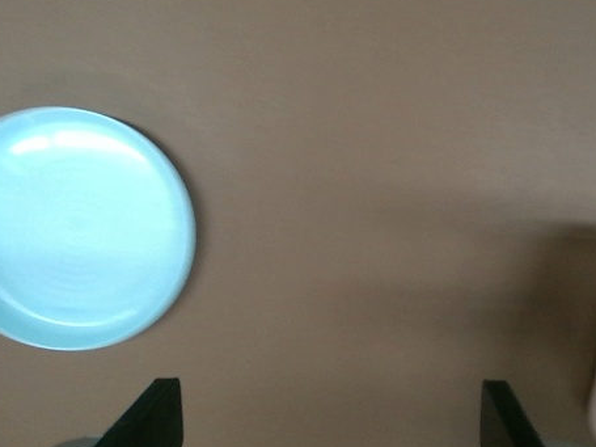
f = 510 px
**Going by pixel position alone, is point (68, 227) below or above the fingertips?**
Point (68, 227) appears above the fingertips in the shot.

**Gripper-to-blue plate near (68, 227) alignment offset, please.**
To line the gripper up with the blue plate near (68, 227), it should move 22.0 cm to the left and 3.4 cm up.

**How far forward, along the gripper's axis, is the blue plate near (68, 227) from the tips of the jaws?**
The fingertips would come level with the blue plate near (68, 227) after a forward move of 23.2 cm.

